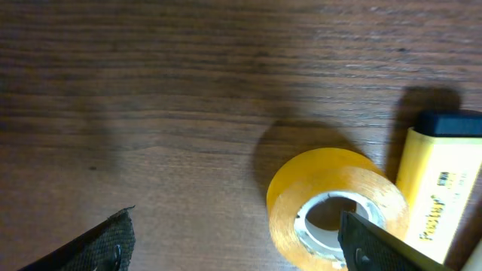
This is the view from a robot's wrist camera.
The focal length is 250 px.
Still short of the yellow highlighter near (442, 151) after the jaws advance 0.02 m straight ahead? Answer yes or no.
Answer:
No
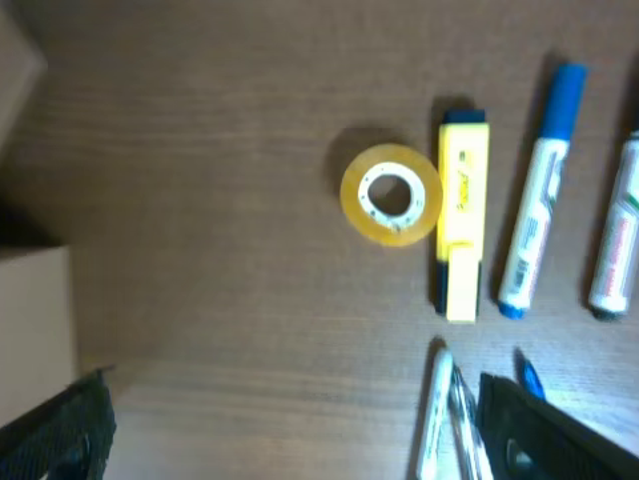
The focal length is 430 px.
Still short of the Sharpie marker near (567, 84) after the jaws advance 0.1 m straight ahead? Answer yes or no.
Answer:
Yes
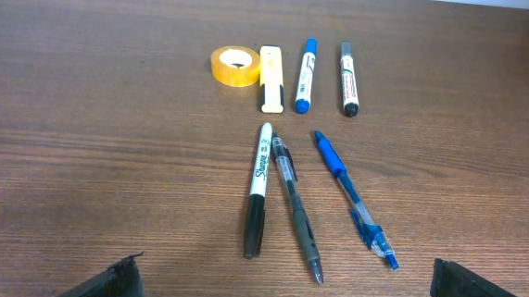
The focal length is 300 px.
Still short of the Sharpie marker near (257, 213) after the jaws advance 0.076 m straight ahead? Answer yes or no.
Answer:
Yes
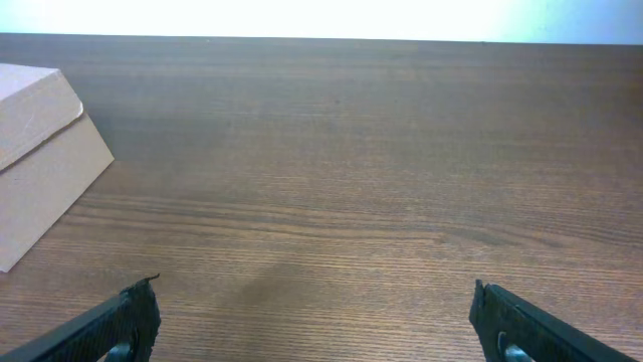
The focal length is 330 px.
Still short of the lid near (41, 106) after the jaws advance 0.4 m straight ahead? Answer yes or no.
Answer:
No
